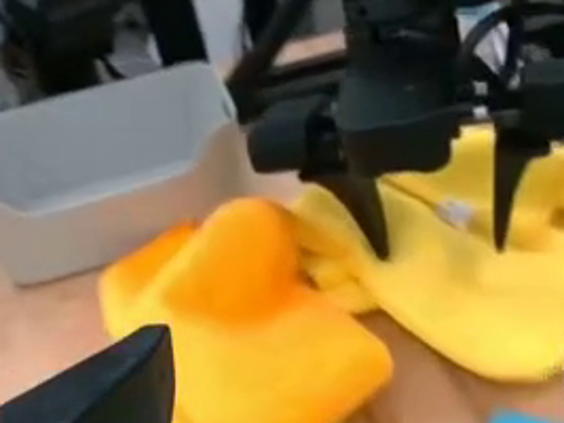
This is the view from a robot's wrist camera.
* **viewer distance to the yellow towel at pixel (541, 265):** 15.6 in
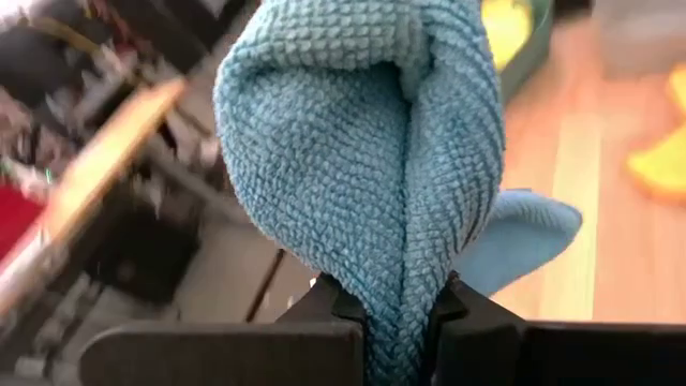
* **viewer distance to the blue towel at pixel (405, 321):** 2.7 in
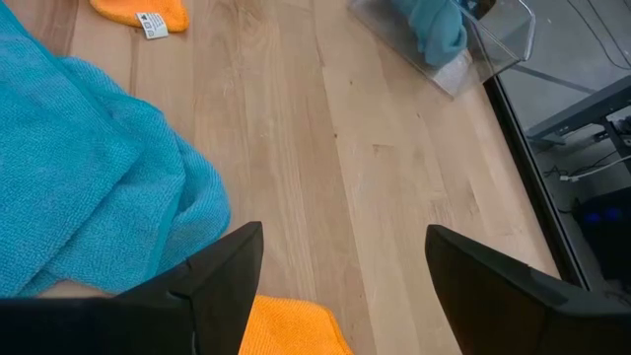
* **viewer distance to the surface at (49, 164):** 8.0 in
